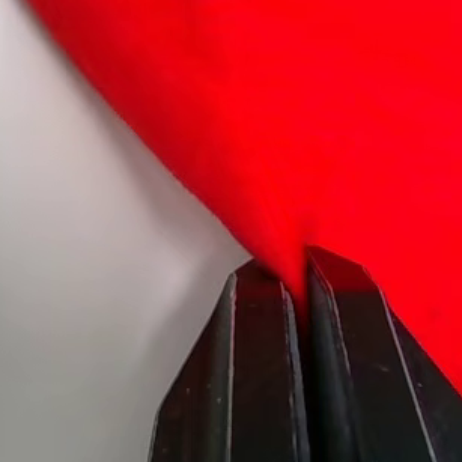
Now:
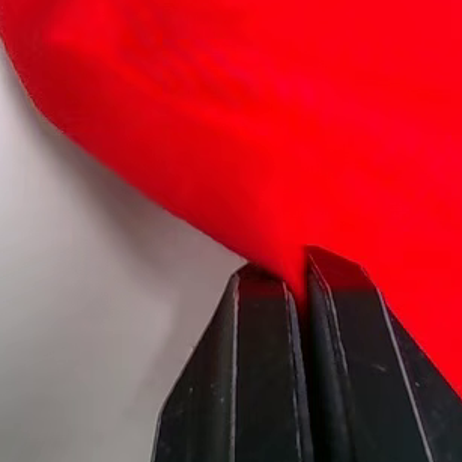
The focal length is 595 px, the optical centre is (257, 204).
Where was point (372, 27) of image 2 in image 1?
out of view
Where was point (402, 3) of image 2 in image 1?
out of view
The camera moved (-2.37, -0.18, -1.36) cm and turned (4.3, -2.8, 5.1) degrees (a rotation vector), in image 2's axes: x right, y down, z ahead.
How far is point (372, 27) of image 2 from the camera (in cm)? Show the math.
Same point in image 1: out of view, so can't triangulate
Depth: about 13.5 cm
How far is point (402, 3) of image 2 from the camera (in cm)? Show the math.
Same point in image 1: out of view, so can't triangulate
Depth: about 14.0 cm
